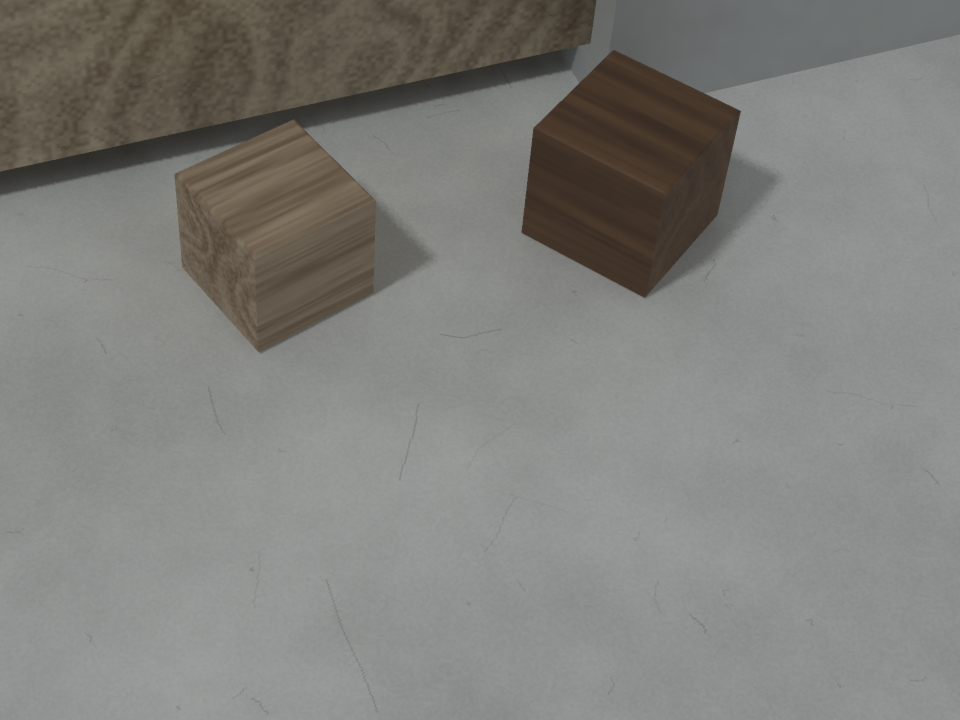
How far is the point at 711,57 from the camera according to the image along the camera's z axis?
0.446m

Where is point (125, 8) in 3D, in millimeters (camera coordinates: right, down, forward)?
(-74, -73, 389)

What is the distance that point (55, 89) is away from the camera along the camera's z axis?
398mm

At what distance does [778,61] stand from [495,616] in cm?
17.4

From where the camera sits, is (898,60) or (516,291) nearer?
(516,291)

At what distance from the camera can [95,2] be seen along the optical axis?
385mm

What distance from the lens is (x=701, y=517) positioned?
37.1 cm

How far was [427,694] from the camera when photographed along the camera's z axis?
0.341 meters

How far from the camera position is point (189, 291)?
401 mm

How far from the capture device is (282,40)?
0.412m

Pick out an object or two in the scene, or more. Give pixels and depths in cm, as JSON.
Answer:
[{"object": "cube", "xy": [276, 233], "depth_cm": 37.3}]

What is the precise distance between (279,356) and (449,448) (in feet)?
0.140

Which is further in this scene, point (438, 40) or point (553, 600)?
point (438, 40)

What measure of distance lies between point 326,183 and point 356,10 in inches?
2.02

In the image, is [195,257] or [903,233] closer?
[195,257]

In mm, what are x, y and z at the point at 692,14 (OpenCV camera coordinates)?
(49, -80, 432)

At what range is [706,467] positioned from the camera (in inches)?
14.93

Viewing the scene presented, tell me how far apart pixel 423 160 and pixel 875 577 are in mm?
144
